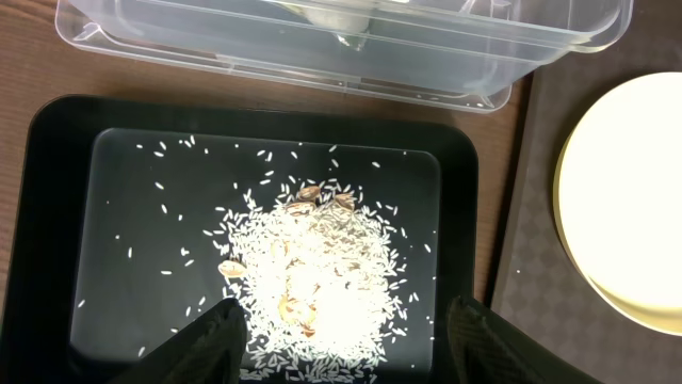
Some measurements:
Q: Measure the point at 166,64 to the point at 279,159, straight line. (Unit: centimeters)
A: ~10.7 centimeters
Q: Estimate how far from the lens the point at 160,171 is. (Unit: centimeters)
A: Around 24.1 centimeters.
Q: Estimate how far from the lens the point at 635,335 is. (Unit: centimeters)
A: Depth: 25.1 centimeters.
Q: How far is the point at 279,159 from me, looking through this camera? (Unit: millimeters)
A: About 246 millimeters.
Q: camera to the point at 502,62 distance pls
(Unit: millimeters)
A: The camera is 194 millimeters from the point at 502,62.
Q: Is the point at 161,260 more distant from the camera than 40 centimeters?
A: no
